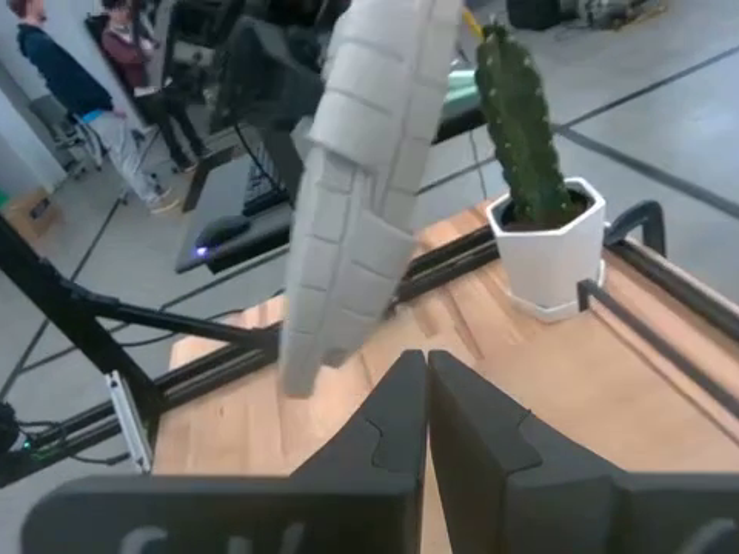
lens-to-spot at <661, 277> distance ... 63.3 cm
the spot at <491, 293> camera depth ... 73.6 cm
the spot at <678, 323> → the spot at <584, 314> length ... 22.3 cm
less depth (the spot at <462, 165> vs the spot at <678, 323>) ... The spot at <678, 323>
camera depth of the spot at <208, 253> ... 111.5 cm
